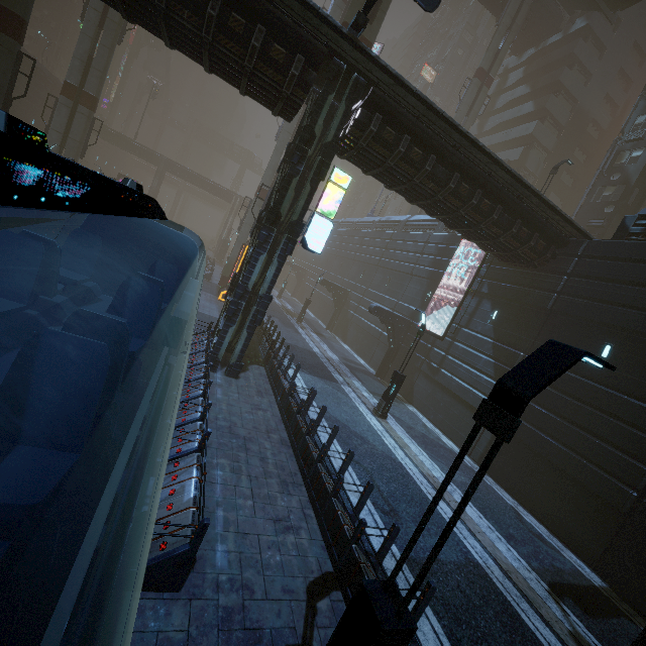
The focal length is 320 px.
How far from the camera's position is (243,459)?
8539 mm

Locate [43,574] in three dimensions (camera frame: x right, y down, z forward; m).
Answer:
(-2.75, 2.48, 3.19)

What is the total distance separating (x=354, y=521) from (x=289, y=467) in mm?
2236

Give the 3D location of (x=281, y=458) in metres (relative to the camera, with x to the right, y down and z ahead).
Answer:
(-1.21, 3.91, 9.31)

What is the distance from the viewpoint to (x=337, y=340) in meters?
32.1

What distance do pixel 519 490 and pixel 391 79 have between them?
16.9 meters

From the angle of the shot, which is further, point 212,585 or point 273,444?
point 273,444

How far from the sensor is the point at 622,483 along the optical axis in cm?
1117

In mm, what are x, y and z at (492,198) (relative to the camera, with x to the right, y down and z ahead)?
(7332, -5406, 14008)

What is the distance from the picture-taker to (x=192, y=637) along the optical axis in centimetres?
448

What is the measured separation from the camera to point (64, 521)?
338 centimetres

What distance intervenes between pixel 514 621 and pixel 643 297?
481 inches

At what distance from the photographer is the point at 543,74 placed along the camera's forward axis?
39031 millimetres

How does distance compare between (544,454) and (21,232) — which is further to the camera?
(544,454)

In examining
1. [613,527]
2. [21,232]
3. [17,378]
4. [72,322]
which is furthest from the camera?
[613,527]

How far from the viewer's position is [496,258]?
720 inches

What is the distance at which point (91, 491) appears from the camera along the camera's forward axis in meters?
4.22

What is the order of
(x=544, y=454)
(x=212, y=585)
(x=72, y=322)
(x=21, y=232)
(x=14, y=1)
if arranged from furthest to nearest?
(x=14, y=1) → (x=544, y=454) → (x=212, y=585) → (x=21, y=232) → (x=72, y=322)

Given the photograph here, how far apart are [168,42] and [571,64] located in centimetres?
4608

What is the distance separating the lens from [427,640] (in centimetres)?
598

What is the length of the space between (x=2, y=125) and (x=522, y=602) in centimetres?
1218

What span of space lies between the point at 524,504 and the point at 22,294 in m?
17.5

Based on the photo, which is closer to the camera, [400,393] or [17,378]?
[17,378]
